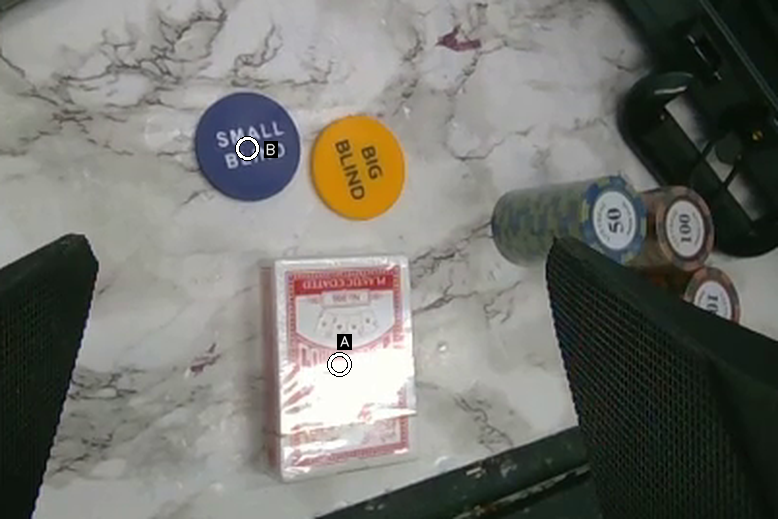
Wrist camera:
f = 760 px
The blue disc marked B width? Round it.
2 inches
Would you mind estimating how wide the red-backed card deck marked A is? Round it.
3 inches
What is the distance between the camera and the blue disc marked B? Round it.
13 inches
